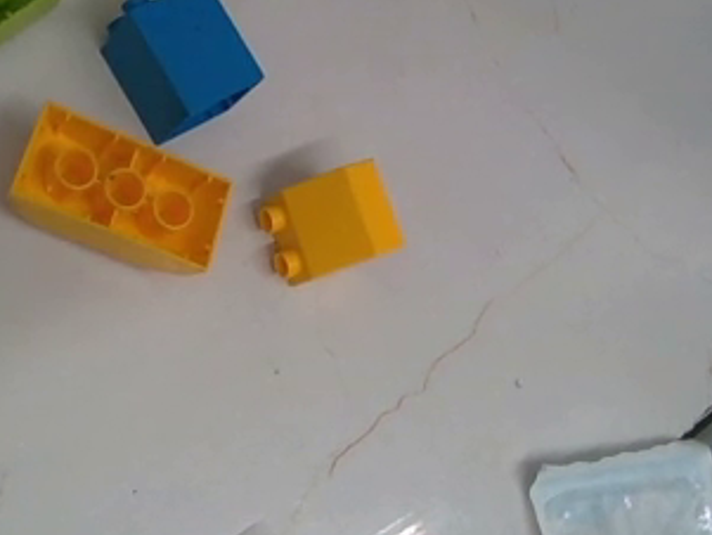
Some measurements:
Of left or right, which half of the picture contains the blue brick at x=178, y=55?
left
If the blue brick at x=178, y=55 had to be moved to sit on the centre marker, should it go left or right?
right
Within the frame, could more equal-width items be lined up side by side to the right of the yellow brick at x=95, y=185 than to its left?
yes
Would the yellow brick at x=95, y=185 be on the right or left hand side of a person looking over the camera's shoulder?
left
